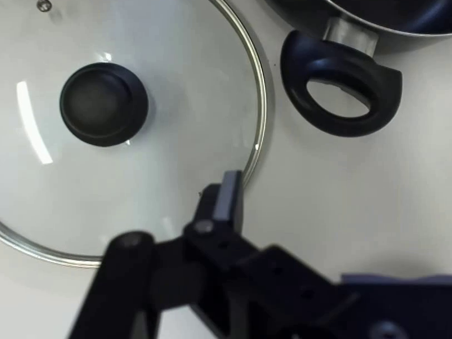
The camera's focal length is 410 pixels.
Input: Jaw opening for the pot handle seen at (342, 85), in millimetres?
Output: About 76mm.
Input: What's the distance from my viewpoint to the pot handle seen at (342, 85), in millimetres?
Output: About 259mm.
